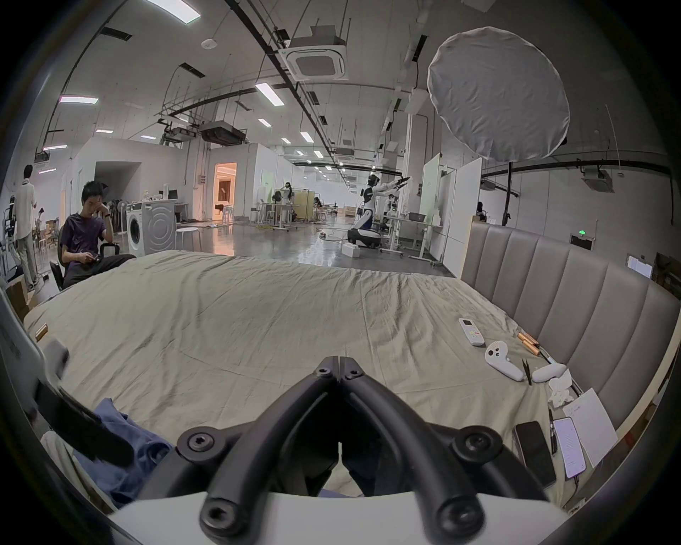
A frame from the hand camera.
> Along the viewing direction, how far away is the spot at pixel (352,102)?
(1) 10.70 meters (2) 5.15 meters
(2)
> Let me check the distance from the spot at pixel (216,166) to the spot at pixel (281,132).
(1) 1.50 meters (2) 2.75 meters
(2)
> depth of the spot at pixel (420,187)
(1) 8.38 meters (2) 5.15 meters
(2)
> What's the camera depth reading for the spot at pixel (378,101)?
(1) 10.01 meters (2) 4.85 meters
(2)
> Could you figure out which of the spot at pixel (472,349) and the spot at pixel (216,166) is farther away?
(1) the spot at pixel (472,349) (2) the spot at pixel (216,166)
(2)
